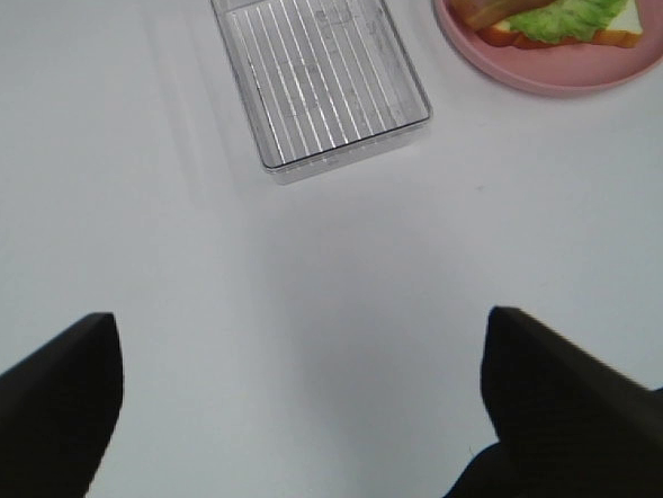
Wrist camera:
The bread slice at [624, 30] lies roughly 44.6 centimeters from the fingertips.
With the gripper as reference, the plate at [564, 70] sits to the right.
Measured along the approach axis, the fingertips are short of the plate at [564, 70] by 36.1 centimeters.
